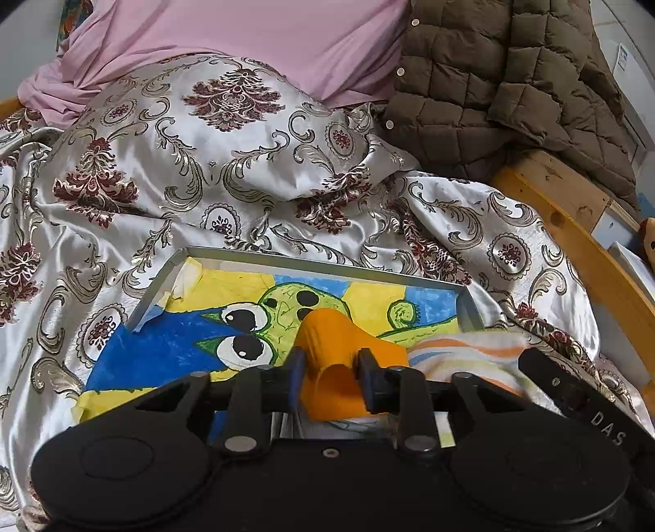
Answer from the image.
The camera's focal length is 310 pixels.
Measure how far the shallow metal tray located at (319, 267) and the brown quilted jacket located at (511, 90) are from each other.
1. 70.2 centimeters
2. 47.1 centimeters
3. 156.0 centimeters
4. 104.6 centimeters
2
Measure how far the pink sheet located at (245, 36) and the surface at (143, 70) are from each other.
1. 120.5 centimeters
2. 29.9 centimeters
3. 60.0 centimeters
2
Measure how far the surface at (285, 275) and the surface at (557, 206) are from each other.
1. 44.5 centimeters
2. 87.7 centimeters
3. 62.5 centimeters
1
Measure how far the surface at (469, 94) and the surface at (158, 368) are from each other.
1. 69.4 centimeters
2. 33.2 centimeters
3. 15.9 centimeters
1
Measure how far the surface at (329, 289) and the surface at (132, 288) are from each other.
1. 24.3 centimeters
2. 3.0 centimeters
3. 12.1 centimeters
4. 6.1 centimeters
1
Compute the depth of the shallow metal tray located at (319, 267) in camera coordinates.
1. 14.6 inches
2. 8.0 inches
1
